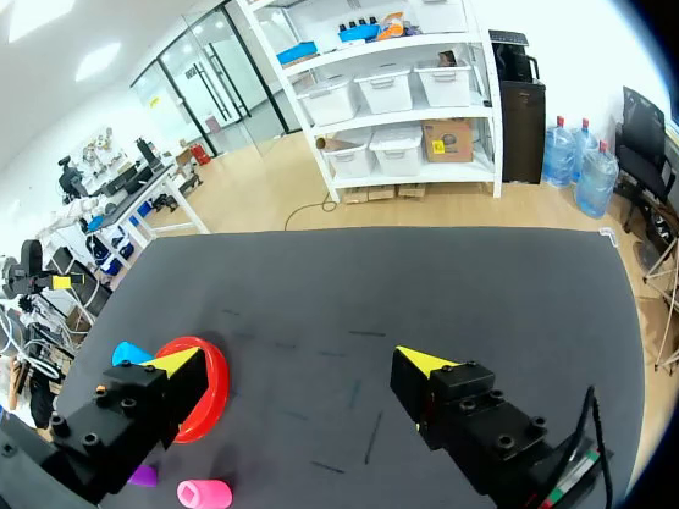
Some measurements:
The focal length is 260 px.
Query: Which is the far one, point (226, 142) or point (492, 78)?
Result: point (226, 142)
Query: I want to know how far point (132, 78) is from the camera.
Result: roughly 2.85 m
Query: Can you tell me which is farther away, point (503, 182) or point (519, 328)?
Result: point (503, 182)
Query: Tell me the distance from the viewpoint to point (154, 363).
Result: roughly 0.07 m
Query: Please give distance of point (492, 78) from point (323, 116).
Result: roughly 0.94 m
